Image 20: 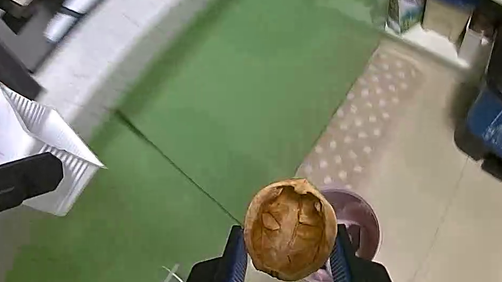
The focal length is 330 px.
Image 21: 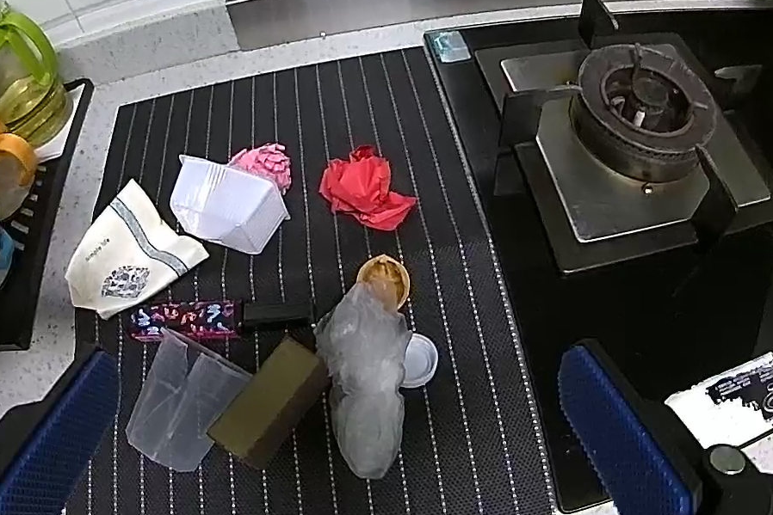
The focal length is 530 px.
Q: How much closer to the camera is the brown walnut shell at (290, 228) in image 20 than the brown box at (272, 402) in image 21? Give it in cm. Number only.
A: 14.5
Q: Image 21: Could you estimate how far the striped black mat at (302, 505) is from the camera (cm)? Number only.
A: 26.6
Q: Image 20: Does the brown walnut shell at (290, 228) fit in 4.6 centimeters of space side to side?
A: Yep.
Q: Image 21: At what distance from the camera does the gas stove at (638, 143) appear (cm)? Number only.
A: 32.4
